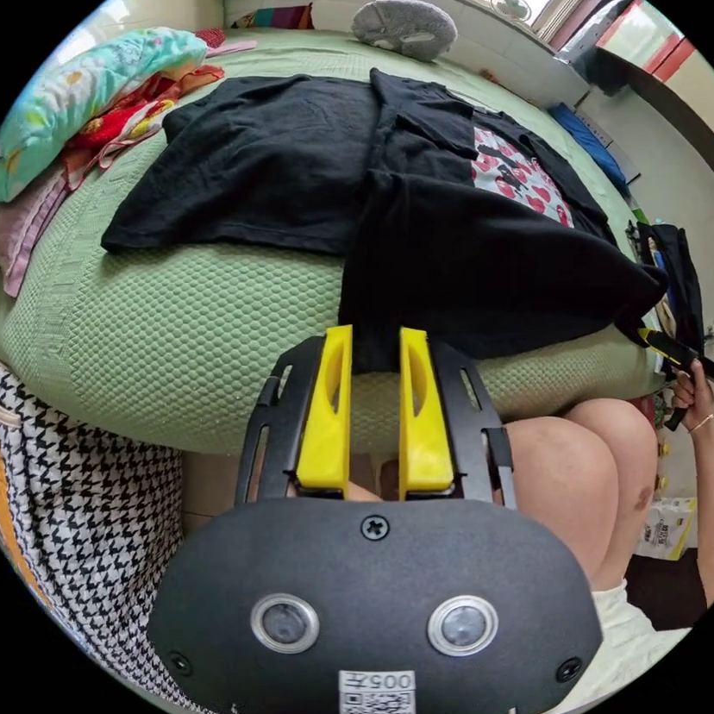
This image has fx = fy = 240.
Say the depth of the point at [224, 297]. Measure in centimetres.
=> About 17.9cm.
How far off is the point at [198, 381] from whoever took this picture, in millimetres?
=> Its depth is about 171mm.
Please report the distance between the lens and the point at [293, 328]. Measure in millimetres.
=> Roughly 187mm.
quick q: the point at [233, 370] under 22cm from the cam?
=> Yes
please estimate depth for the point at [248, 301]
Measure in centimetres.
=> That's 18.2cm.
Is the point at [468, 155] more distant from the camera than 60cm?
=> No
